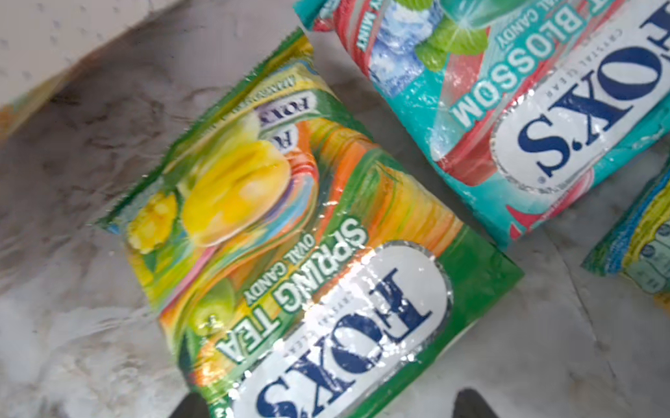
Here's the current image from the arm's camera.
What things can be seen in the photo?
Two Fox's candy packets, part of another colorful packet at the right edge, a pale object in the top left corner, a marbled surface and dark gripper tips.
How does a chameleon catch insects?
It shoots out its long, sticky tongue to grab them.
Does the gap between the lens and the green-yellow packet at (298, 264) exceed 10 in?
No.
Give me the depth of the teal-red packet at (526, 50).
6.4 in.
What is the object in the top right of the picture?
A teal and red candy packet
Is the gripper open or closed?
Open
